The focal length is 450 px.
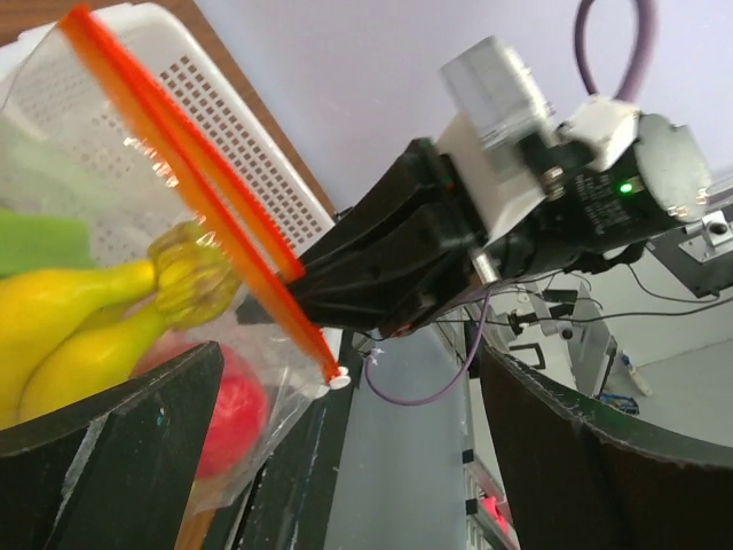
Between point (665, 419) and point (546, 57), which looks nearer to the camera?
point (546, 57)

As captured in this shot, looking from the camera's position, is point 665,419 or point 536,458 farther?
point 665,419

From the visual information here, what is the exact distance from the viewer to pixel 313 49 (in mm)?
803

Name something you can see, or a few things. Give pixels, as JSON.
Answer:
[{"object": "bag", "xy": [138, 206]}]

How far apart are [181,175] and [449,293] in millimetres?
137

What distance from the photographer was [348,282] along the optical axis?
8.71 inches

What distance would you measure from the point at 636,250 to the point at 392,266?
18.4 cm

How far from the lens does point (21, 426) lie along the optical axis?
0.074 meters

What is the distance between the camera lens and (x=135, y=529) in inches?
3.69

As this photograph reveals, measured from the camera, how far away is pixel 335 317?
0.830 feet

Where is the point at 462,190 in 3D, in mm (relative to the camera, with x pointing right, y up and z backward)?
(41, 41, -208)

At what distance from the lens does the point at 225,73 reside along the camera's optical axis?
0.714 m

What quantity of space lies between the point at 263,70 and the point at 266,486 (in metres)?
0.717

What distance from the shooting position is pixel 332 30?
78.1 cm

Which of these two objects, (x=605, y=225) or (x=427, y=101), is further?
(x=427, y=101)

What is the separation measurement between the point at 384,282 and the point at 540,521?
15.7 cm

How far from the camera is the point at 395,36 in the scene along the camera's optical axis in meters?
0.776

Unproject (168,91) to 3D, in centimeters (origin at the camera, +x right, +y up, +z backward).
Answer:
(-22.0, 20.1, -47.5)
